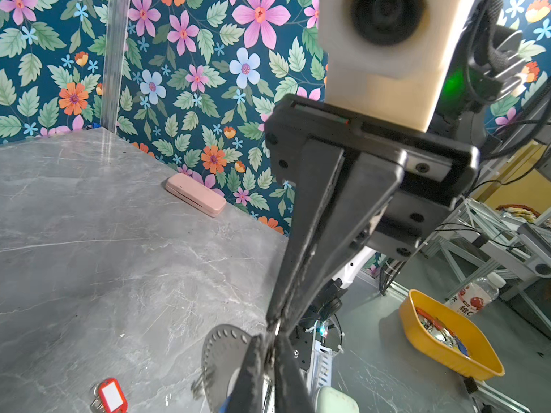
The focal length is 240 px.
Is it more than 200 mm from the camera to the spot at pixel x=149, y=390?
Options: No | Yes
Yes
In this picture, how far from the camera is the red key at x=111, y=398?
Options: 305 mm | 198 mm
305 mm
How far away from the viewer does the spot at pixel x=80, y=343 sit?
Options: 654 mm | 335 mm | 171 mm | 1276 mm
335 mm
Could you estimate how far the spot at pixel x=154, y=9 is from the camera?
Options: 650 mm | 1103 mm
650 mm
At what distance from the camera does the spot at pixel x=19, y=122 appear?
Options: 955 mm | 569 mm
569 mm
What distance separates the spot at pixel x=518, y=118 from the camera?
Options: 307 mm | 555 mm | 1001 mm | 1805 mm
555 mm
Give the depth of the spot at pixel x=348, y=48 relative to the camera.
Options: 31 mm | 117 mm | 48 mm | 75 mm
75 mm
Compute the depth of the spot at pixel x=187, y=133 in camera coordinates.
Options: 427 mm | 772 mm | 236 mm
772 mm
